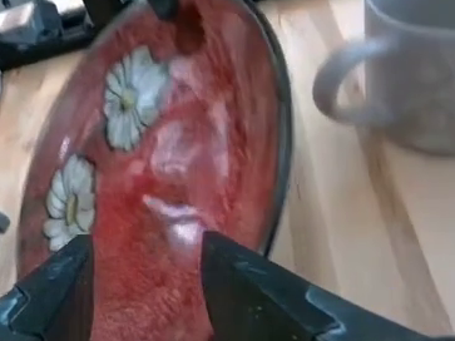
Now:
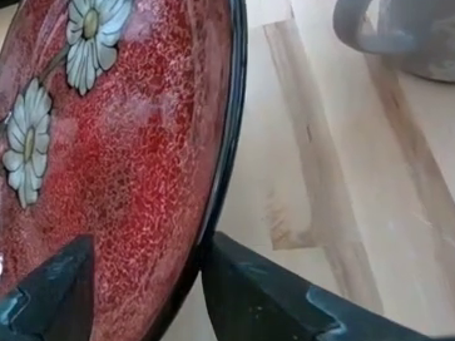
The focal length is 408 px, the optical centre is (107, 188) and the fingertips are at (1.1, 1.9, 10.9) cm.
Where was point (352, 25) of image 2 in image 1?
[329, 101]
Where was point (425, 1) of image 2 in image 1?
[395, 83]
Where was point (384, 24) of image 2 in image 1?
[362, 99]
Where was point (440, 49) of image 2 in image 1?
[415, 123]
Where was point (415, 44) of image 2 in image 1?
[393, 117]
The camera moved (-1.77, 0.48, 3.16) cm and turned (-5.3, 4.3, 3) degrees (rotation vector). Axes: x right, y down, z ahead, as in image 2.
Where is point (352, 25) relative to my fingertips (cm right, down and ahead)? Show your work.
Same point in image 1: (329, 101)
Lens distortion: small
Without the rotation = (329, 101) rotated by (5.3, -4.3, -3) degrees = (290, 54)
Disparity in x = 290 - 352 = -62 px
Pixels from centre = 290 - 107 = 183 px
Depth = (focal length · move right - pixels from centre · move ahead) / disparity = (408 · (-1.77) - 183 · 3.16) / (-62) = (-722.16 - 578.28) / (-62) = -1300.44 / (-62) = 21.0 cm
Right of the camera ≈ 12.8 cm
Down from the camera ≈ -8.5 cm
From the fingertips = (right, down, depth) - fingertips = (12.8, -8.5, 21.0) - (1.1, 1.9, 10.9) = (11.7, -10.4, 10.1) cm
Would the fingertips close on that exact spot? no
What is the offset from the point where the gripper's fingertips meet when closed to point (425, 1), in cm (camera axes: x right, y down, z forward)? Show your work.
Same point in image 1: (395, 83)
Lens distortion: small
Without the rotation = (395, 83) rotated by (5.3, -4.3, -3) degrees = (352, 34)
Disparity in x = 352 - 425 = -73 px
Pixels from centre = 352 - 107 = 245 px
Depth = (focal length · move right - pixels from centre · move ahead) / disparity = (408 · (-1.77) - 245 · 3.16) / (-73) = (-722.16 - 774.2) / (-73) = -1496.36 / (-73) = 20.5 cm
Right of the camera ≈ 16.2 cm
Down from the camera ≈ -9.5 cm
From the fingertips = (right, down, depth) - fingertips = (16.2, -9.5, 20.5) - (1.1, 1.9, 10.9) = (15.1, -11.4, 9.6) cm
Would the fingertips close on that exact spot? no
